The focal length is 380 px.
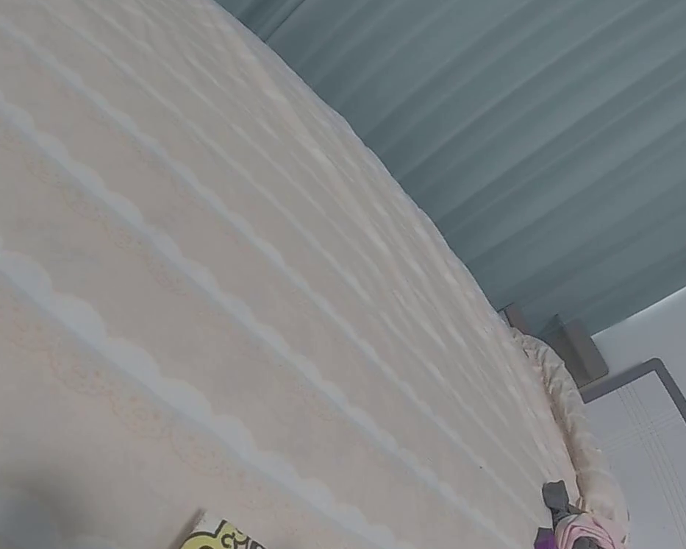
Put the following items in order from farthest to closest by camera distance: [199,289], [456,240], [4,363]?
1. [456,240]
2. [199,289]
3. [4,363]

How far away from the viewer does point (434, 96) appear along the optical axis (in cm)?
118.3

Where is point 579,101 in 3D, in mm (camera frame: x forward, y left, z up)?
(1137, -755, 594)

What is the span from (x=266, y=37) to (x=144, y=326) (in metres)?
1.237

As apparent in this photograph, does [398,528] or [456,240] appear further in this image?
[456,240]

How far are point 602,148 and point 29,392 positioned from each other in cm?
155.4

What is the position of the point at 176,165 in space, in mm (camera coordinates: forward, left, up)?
(262, 116, 82)

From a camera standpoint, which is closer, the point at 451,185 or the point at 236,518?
the point at 236,518

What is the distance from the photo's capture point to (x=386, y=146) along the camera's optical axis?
127.0 cm

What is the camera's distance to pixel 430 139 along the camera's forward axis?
1246 mm

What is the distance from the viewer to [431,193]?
1331mm

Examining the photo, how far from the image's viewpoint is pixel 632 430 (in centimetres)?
111.8

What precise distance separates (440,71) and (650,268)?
1.180m

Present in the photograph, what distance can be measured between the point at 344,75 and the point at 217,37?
25.61 inches

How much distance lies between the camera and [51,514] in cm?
8.0

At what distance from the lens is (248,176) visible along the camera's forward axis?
339 mm

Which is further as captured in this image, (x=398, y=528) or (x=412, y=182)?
(x=412, y=182)

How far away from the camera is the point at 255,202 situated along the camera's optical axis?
0.319 meters

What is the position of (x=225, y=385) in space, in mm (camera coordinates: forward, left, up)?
(173, 57, -52)

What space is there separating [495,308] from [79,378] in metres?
1.717

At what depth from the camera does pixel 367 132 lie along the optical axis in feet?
4.106

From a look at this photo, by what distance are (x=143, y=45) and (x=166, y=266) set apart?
0.315m

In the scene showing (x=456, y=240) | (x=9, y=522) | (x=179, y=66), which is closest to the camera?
(x=9, y=522)
